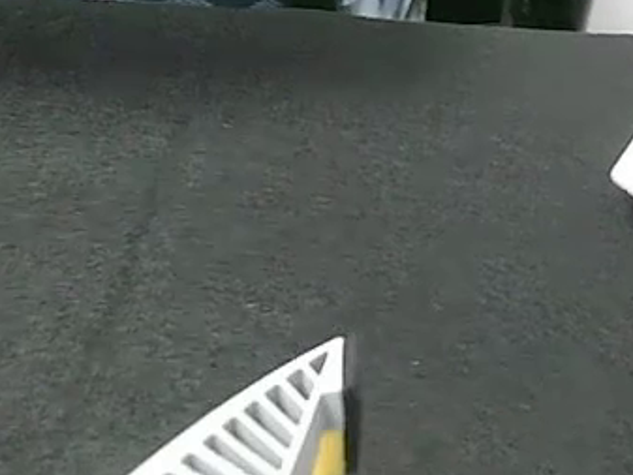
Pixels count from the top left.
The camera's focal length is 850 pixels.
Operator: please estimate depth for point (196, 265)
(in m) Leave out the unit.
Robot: 0.269
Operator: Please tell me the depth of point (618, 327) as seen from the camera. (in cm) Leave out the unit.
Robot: 25.1
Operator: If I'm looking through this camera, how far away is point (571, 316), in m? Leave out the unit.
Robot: 0.254
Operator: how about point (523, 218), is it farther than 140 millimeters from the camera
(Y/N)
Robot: Y
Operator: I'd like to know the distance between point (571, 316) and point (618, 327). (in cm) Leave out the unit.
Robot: 1.4
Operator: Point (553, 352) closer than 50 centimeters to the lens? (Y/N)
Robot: Y
